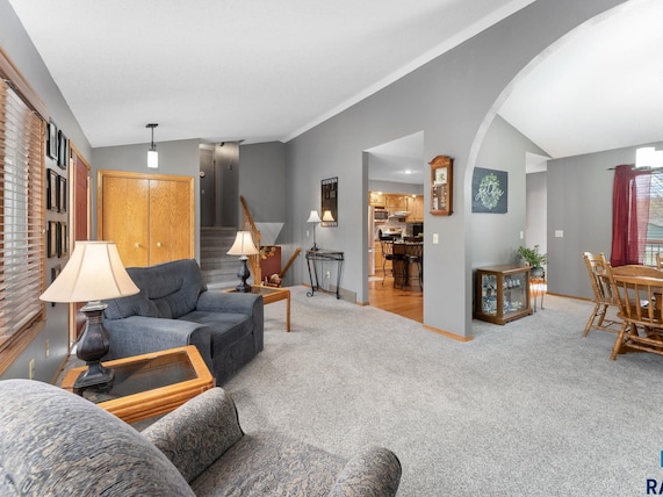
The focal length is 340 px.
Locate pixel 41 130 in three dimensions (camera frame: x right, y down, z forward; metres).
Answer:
(-1.97, -0.80, 2.30)

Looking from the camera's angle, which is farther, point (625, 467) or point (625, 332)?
point (625, 332)

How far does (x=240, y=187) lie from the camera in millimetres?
7119

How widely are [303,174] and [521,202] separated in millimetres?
3816

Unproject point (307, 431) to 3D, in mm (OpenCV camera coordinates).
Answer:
(-146, 1089, 2043)

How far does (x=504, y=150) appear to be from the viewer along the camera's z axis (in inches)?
200

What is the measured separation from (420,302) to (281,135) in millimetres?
4205

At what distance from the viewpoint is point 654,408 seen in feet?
7.66

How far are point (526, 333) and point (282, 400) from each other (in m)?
2.98

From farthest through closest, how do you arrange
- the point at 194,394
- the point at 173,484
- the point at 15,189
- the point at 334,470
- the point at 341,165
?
1. the point at 341,165
2. the point at 15,189
3. the point at 194,394
4. the point at 334,470
5. the point at 173,484

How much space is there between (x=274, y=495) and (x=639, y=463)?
6.39 ft

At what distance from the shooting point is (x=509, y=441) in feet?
6.43

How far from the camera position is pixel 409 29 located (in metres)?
3.27

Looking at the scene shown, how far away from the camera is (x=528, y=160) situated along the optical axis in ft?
20.3

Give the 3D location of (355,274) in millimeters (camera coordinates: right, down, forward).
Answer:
(382, 412, 5433)

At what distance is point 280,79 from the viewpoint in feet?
12.6

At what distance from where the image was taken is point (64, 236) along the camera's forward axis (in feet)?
9.91

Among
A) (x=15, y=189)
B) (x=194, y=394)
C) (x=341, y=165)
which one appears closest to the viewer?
(x=194, y=394)

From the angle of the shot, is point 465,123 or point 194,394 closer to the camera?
point 194,394

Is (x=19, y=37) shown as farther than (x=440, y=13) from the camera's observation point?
No

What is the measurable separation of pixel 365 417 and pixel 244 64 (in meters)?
3.21

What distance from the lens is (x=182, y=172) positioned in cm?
544

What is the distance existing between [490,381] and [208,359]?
2152 mm
